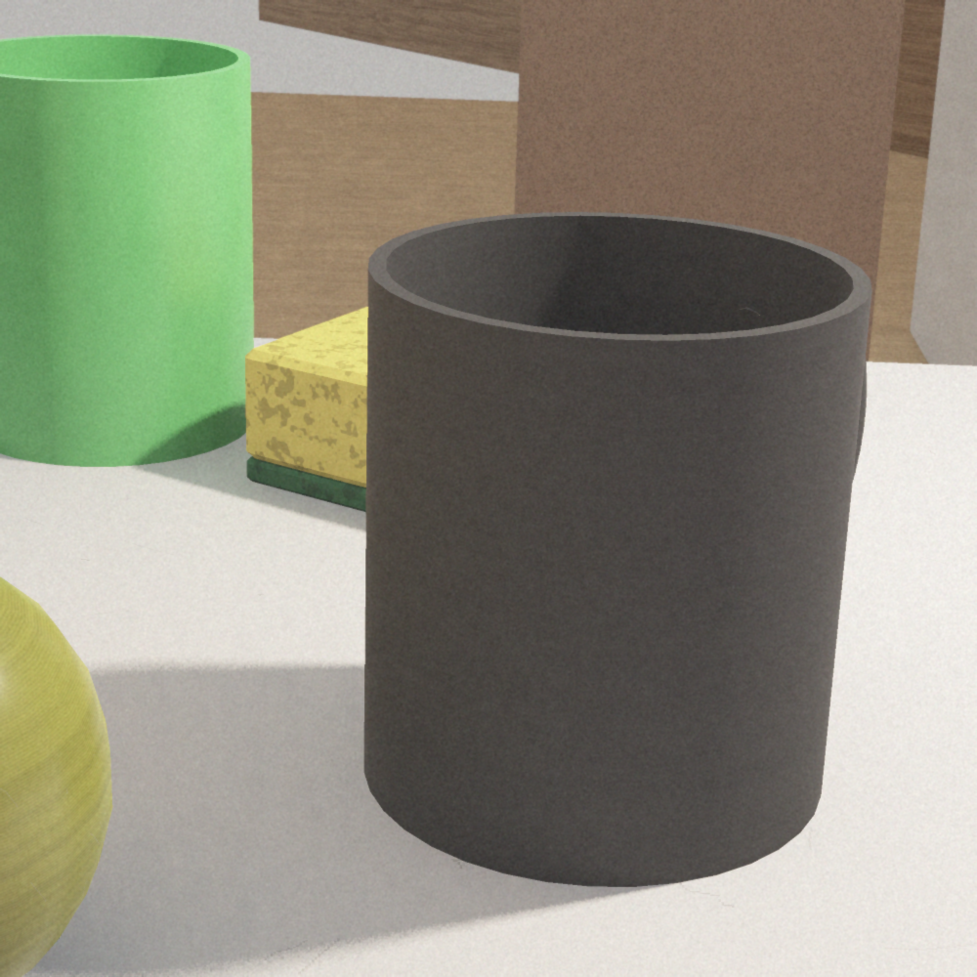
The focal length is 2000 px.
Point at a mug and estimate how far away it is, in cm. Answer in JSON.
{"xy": [606, 538], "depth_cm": 31.1}
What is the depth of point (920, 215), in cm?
370.3
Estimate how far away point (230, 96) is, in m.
0.503
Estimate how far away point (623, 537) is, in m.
0.311
